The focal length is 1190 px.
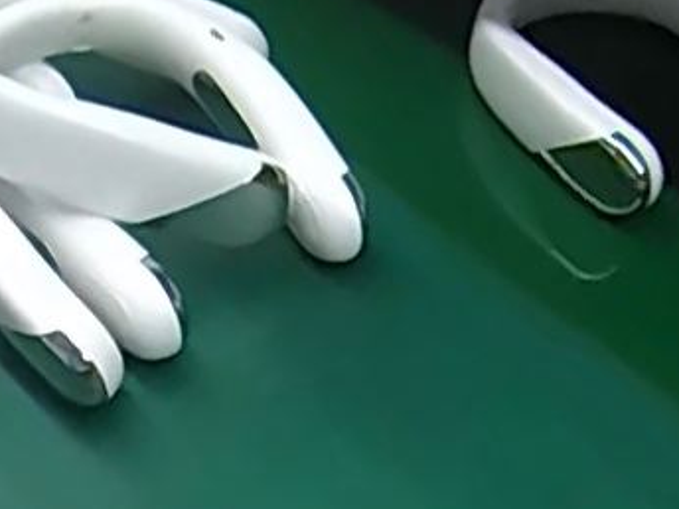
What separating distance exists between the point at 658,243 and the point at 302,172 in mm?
270

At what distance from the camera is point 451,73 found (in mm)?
761

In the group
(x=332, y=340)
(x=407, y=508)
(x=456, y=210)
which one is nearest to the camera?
(x=407, y=508)

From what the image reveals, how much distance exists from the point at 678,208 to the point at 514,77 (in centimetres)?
17.5

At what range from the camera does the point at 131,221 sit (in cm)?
56.6

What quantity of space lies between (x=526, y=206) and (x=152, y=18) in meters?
0.245

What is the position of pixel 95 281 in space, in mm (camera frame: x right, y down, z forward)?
(-112, 12, 538)

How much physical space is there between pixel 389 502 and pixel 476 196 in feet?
0.791

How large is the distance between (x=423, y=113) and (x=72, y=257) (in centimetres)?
27.0

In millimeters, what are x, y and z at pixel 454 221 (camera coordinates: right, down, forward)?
(67, -19, 699)

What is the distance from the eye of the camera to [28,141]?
523 millimetres

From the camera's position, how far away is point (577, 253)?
705 millimetres

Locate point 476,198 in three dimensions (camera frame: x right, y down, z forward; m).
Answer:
(0.081, -0.033, 0.711)

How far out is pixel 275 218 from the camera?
1.983 feet

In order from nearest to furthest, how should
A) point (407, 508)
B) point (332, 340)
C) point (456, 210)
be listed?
point (407, 508), point (332, 340), point (456, 210)

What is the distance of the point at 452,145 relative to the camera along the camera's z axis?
728 mm

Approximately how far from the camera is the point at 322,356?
58.8cm

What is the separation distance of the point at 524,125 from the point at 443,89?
0.076 m

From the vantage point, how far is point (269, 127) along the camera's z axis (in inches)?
23.77

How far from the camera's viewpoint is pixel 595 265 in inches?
27.69

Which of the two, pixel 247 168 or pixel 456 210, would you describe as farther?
pixel 456 210

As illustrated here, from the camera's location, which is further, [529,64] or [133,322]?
[529,64]

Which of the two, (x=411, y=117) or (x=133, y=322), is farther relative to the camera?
(x=411, y=117)
